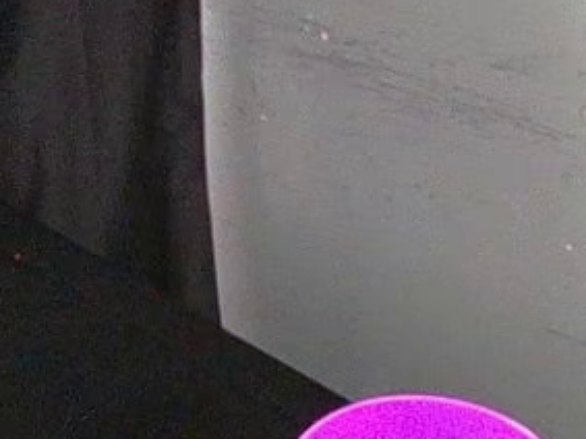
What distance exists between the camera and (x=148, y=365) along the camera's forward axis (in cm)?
60.8

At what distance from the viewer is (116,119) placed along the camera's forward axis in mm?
978

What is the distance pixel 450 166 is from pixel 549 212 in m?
0.115

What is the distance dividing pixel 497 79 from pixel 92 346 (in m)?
0.435

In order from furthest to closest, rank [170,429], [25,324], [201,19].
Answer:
1. [201,19]
2. [25,324]
3. [170,429]

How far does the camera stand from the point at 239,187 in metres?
1.062

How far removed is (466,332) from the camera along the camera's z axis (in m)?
0.864

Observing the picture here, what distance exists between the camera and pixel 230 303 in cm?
114.4

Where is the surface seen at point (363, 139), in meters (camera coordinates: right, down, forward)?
(0.078, -0.088, 0.894)

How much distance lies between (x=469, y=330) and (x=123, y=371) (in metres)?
0.407

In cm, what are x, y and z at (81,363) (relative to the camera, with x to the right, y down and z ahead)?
(-15.3, 10.5, 60.9)

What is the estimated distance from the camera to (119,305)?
682 mm

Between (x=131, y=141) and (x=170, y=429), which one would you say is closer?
(x=170, y=429)

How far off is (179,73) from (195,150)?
89mm

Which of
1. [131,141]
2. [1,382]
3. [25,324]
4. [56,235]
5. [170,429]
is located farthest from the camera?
[131,141]

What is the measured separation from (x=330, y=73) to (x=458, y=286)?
273 millimetres

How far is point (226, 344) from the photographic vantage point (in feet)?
2.083

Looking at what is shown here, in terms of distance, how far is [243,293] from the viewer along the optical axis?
3.661ft

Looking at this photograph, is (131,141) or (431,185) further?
(131,141)

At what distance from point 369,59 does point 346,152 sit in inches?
4.36

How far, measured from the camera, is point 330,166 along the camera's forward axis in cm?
94.0

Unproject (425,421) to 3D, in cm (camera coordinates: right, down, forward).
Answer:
(2.5, 3.9, 15.4)

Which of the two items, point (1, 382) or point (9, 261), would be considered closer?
point (1, 382)
